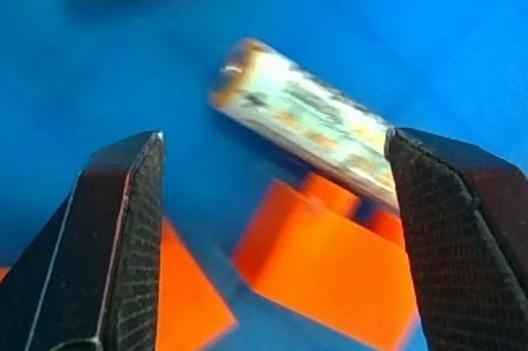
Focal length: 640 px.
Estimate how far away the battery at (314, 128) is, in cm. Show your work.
Actual size ≈ 1.4 cm
Edge pixels: (298, 157), (338, 90)
Size in pixels = √((338 - 298)² + (157 - 90)²) = 78 px
Depth = focal length · actual size / size in pixels = 640 · 1.4 / 78 = 11.5 cm
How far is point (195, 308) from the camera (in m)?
0.114
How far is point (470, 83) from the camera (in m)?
0.131
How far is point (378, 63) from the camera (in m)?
0.126
